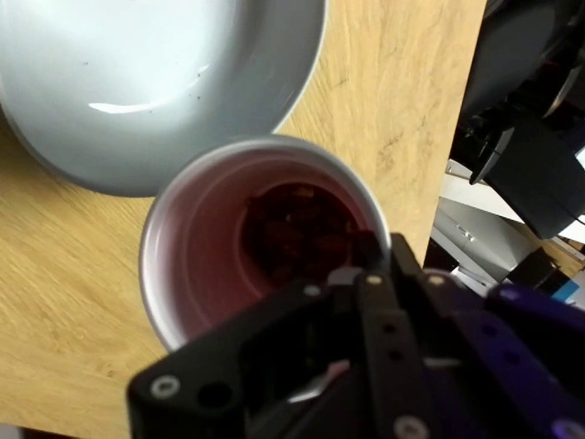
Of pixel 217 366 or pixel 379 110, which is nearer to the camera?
pixel 217 366

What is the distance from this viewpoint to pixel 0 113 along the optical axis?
240 mm

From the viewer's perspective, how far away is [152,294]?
6.85 inches

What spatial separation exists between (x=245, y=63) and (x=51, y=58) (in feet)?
0.405

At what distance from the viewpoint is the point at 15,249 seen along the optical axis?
0.298 m

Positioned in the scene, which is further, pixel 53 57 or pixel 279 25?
pixel 279 25

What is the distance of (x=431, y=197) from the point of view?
2.361 feet

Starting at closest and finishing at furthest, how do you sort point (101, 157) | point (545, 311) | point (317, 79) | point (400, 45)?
point (545, 311) < point (101, 157) < point (317, 79) < point (400, 45)

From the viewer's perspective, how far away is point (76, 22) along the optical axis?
0.770 feet

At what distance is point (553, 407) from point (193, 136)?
27.9cm

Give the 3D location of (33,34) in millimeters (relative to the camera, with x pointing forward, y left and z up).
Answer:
(222, 129, 92)

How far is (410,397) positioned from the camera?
2.94 inches

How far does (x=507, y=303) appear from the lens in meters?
0.117

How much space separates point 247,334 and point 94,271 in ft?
0.968

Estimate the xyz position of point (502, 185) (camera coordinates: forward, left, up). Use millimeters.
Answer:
(1477, -691, 112)

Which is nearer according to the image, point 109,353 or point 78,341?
point 78,341

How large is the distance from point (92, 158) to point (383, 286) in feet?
0.636

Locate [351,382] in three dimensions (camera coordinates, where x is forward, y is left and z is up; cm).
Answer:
(9.0, -1.2, -3.3)

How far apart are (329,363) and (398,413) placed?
56 mm

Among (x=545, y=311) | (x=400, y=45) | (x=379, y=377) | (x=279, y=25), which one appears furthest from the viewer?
(x=400, y=45)

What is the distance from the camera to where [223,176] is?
0.605 feet

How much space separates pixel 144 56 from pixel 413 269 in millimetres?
216

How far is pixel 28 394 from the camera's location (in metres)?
0.400
